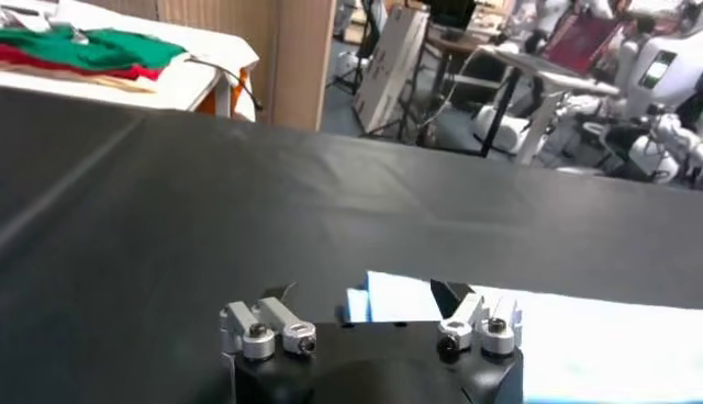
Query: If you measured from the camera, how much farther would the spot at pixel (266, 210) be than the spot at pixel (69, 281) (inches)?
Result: 4.3 inches
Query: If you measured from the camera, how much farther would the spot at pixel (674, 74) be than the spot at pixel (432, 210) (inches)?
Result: 45.3 inches
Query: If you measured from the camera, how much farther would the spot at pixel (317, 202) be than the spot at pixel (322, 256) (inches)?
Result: 2.6 inches
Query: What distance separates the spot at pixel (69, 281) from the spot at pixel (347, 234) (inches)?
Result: 8.8 inches
